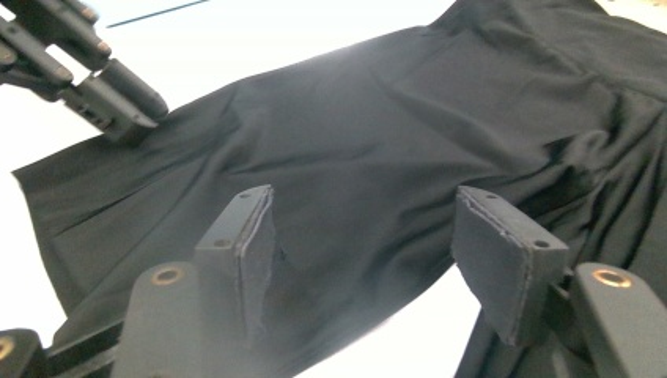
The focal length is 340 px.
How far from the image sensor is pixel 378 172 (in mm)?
197

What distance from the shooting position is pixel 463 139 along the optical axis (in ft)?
0.702

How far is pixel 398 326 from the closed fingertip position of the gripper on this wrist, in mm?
64

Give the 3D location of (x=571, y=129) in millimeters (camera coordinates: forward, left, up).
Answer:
(221, -156, 38)

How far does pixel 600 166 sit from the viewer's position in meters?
0.201

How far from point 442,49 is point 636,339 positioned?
0.887 ft

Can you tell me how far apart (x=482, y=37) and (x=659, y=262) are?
0.212 metres

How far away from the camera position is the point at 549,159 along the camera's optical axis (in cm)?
20.4

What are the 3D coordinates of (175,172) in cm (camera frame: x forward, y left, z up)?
(19.6, 9.0, 0.9)

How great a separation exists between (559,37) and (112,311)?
1.228 ft

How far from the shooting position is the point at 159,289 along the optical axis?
60 millimetres

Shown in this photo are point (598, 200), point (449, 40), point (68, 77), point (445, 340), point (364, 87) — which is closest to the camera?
point (445, 340)

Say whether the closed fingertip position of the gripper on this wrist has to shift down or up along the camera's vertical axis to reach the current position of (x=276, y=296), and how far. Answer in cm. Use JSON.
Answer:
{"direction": "down", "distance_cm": 4.2}

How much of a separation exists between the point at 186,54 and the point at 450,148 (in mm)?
215

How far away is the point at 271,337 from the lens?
141 millimetres

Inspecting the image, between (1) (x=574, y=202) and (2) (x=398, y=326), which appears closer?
(2) (x=398, y=326)

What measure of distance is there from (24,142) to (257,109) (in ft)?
0.463

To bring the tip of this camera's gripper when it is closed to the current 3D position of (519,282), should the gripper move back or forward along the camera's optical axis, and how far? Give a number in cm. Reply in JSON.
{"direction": "back", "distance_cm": 4.3}

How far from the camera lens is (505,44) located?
285mm

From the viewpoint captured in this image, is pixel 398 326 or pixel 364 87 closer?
pixel 398 326

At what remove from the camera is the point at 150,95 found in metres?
0.203

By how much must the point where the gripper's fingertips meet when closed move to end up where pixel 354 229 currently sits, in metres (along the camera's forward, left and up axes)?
(0.061, -0.002, -0.014)

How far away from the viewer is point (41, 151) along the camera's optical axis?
0.202 m

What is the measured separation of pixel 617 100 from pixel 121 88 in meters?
0.328

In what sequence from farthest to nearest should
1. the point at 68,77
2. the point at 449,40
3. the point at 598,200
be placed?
the point at 449,40 > the point at 598,200 > the point at 68,77

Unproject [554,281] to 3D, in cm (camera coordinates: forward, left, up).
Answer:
(7.0, -4.5, -1.9)

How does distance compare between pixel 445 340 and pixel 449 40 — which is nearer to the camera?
pixel 445 340
